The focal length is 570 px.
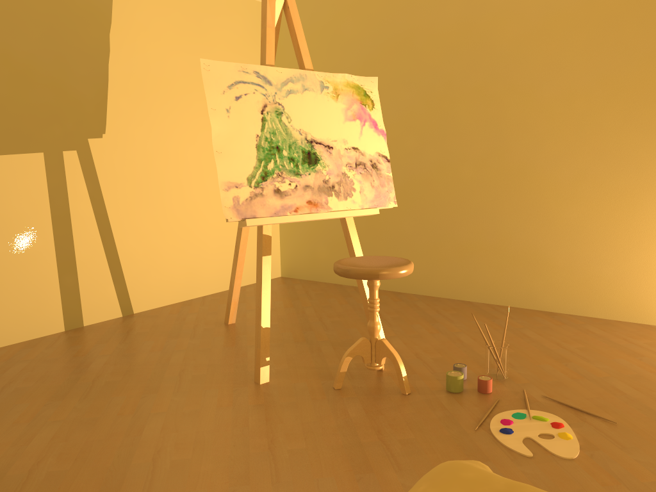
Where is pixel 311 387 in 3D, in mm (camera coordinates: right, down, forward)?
(-72, 624, 2498)

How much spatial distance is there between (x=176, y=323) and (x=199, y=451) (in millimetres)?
1729

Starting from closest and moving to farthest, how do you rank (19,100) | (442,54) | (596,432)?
(596,432), (19,100), (442,54)

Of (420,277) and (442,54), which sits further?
(420,277)

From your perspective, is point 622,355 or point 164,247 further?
point 164,247

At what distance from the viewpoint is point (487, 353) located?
8.35 feet

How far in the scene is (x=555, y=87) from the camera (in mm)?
3496

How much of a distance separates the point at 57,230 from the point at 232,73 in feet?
5.25

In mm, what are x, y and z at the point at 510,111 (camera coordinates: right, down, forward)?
(1182, -868, 3673)

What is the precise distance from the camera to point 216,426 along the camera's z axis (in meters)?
2.14

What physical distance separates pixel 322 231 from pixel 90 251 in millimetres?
1852

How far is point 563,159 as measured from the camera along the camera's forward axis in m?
3.52

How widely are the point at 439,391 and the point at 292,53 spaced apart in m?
3.23

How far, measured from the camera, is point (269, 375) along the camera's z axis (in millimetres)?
2662

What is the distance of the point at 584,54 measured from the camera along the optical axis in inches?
133

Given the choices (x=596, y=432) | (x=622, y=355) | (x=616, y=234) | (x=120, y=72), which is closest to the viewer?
(x=596, y=432)

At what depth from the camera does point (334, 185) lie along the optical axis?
284cm

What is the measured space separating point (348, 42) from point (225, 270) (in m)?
2.00

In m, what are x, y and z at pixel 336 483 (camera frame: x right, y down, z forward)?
(0.03, 0.73, 1.74)

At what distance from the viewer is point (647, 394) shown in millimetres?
2356

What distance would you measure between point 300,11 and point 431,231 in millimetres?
2082

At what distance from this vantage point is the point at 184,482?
176 centimetres

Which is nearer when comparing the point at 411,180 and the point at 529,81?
the point at 529,81
